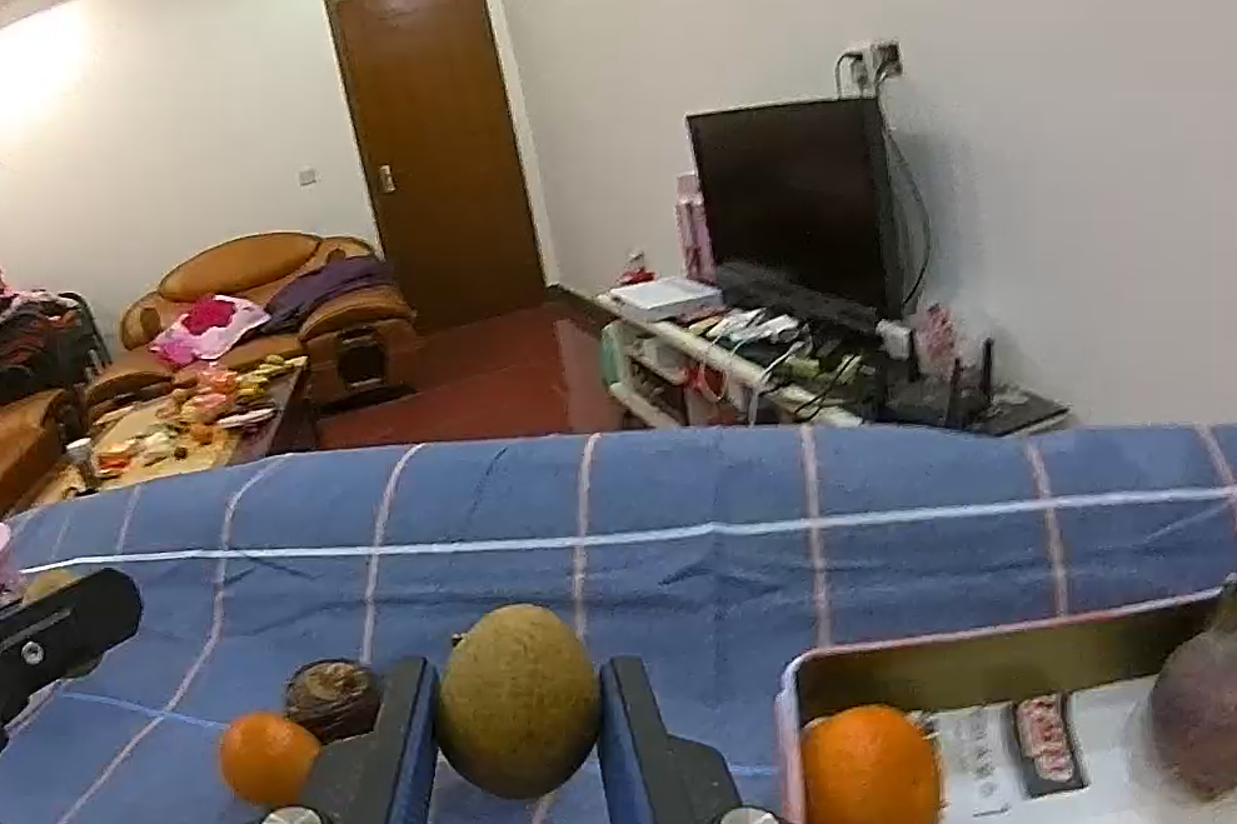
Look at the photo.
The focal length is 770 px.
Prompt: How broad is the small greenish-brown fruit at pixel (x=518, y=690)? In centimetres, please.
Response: 2.3 centimetres.

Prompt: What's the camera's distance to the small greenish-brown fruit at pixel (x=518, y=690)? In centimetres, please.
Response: 10.7 centimetres.

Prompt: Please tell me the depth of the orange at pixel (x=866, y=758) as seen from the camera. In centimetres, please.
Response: 16.6 centimetres.

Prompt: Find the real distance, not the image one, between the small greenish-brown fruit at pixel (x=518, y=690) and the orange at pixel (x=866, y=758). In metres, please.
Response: 0.111 metres.

